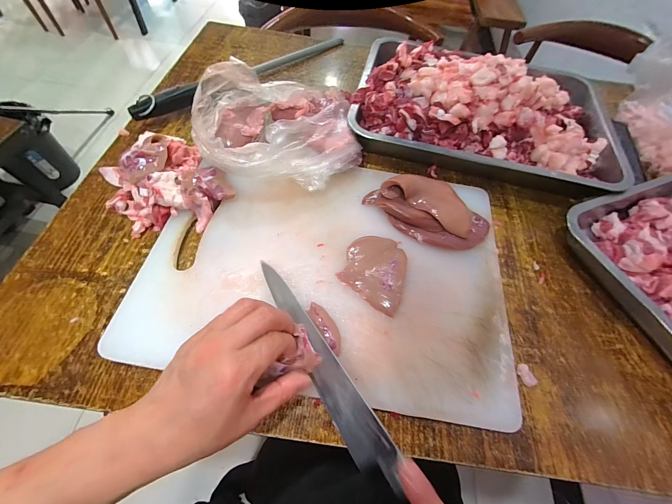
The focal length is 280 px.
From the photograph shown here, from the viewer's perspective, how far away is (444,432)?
25.7 centimetres

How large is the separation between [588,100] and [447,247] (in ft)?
1.33

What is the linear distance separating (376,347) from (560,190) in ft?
1.20

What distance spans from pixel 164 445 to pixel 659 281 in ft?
1.56

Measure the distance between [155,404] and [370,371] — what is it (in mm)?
173

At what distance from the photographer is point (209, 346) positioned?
0.676 feet

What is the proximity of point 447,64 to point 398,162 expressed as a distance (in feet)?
0.49

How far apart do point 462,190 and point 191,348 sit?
0.38 m

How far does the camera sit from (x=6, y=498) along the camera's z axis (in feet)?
0.55

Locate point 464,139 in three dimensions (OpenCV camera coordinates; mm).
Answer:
(180, -158, 399)

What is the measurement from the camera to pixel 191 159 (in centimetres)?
37.4

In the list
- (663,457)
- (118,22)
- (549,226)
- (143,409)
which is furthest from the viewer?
(118,22)

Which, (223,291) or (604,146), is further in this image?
(604,146)

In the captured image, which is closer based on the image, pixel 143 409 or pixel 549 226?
pixel 143 409

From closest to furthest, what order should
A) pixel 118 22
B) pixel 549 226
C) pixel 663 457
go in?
pixel 663 457 < pixel 549 226 < pixel 118 22

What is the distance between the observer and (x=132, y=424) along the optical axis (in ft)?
0.62

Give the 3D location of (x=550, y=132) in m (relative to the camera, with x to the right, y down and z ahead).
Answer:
(0.302, -0.169, 0.401)

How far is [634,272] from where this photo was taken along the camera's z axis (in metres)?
0.32

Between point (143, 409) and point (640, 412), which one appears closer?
point (143, 409)

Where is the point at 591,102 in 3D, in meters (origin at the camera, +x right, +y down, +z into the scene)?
(0.420, -0.246, 0.469)

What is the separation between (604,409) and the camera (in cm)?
27.6

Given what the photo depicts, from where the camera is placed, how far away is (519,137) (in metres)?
0.40

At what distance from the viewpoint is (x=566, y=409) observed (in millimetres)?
274
